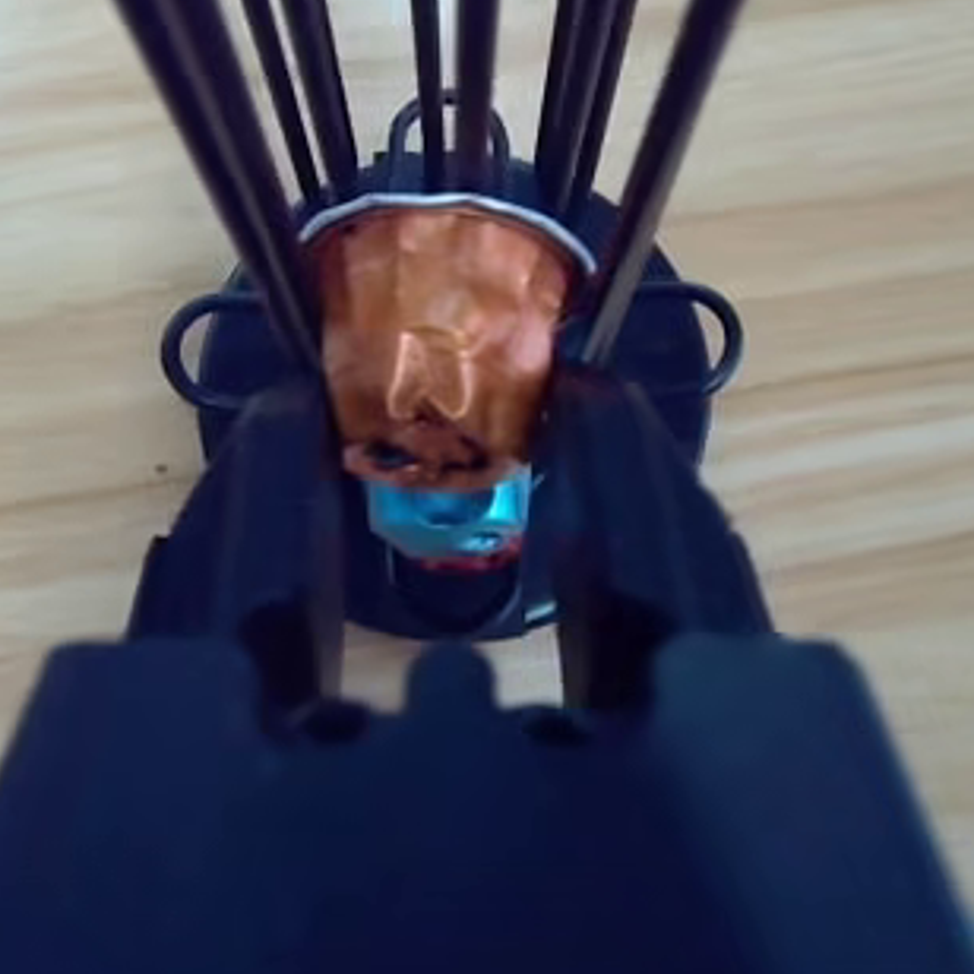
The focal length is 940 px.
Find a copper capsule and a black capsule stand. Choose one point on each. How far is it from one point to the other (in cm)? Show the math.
Copper capsule: at (444, 292), depth: about 10.3 cm
Black capsule stand: at (396, 599), depth: about 18.1 cm
Gap in the image plane: about 4.9 cm
Depth gap = 18.1 - 10.3 = 7.8 cm
Distance = sqrt(gap in the image plane^2 + depth gap^2) = sqrt(4.9^2 + 7.8^2) = 9.2 cm
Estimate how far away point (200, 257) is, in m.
0.219
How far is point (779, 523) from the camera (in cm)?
20.3
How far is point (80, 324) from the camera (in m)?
0.214
